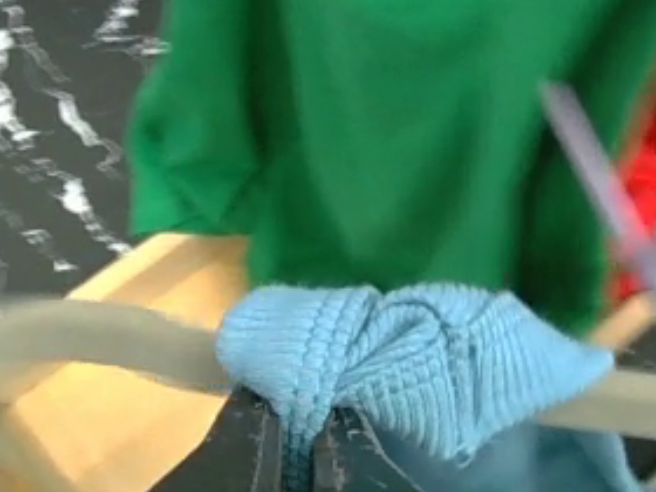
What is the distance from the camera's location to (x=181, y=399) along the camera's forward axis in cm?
57.5

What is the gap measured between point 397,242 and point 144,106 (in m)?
0.201

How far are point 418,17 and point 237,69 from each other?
0.223m

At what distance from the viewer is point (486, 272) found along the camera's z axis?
295 millimetres

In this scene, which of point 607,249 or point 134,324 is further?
point 607,249

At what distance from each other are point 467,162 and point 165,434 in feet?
1.117

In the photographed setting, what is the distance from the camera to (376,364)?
12.8 centimetres

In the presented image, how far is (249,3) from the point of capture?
42.1 centimetres

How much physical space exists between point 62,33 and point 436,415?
0.659 metres

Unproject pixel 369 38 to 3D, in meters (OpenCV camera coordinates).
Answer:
(0.012, -0.063, 0.279)

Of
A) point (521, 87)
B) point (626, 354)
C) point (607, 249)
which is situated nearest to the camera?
point (521, 87)

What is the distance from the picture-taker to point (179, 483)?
0.315 feet

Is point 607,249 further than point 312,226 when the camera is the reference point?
No

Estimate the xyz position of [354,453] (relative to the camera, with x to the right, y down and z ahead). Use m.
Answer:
(0.003, 0.025, 0.109)

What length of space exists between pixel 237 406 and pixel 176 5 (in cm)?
34.5

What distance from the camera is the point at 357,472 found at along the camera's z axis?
103 mm

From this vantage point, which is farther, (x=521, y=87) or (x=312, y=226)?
(x=312, y=226)

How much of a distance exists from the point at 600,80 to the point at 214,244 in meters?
0.416

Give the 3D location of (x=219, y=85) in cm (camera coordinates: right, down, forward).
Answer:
(-5.6, -8.2, 47.4)

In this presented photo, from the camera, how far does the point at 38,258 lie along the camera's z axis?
62.4 centimetres

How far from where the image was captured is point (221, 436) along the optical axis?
0.112 meters

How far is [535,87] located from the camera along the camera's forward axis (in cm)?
22.8

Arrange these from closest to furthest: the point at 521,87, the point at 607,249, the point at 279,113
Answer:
the point at 521,87 → the point at 607,249 → the point at 279,113
